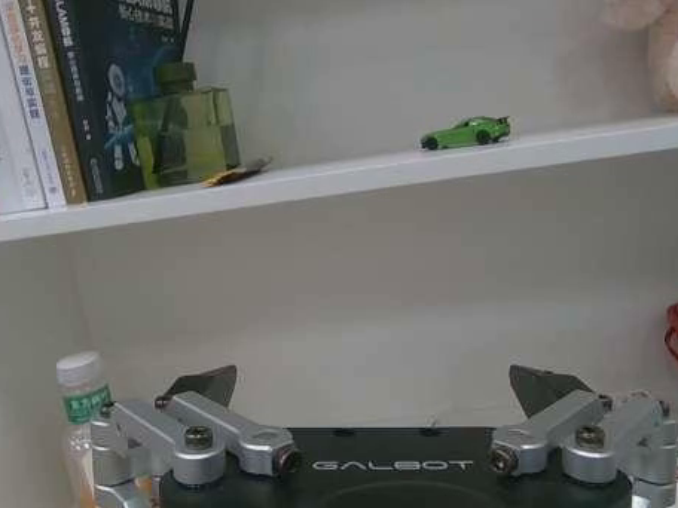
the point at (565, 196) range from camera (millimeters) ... 688
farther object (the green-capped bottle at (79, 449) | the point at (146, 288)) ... point at (146, 288)
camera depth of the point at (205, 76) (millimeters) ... 682
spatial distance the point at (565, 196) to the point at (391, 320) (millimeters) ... 257
